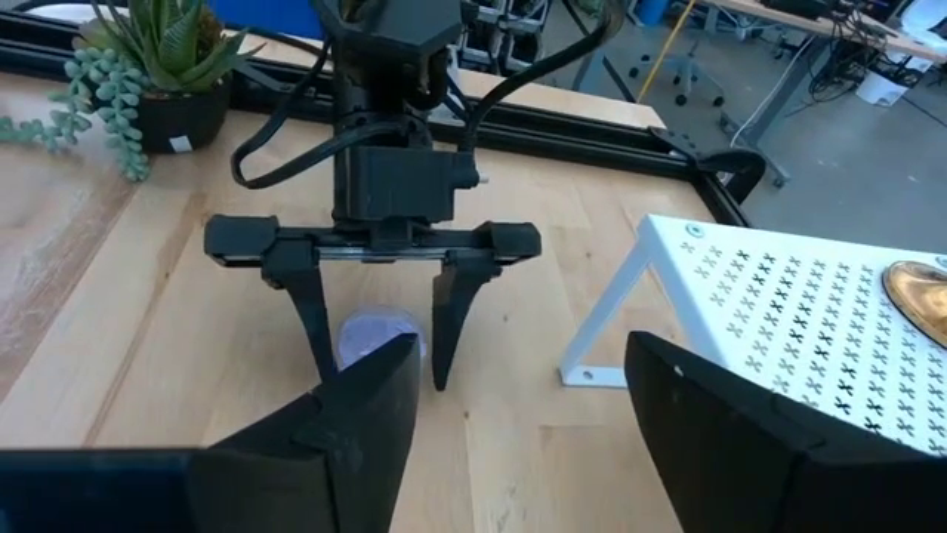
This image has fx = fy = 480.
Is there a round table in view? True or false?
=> false
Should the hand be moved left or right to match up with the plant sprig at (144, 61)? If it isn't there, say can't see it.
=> left
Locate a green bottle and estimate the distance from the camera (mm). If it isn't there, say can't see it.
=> can't see it
